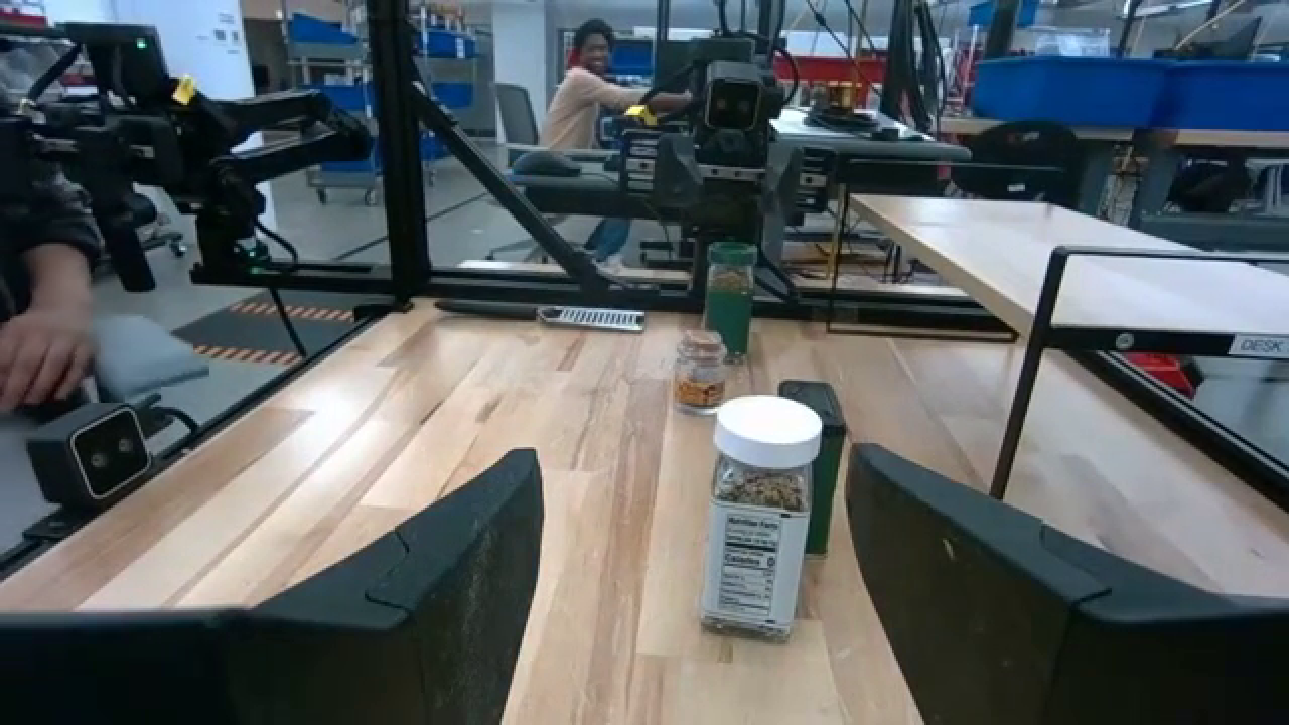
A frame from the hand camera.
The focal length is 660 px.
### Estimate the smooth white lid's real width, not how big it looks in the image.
I'd say 42 mm.

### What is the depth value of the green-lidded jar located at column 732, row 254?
About 575 mm from the camera.

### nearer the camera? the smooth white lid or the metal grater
The nearer one is the smooth white lid.

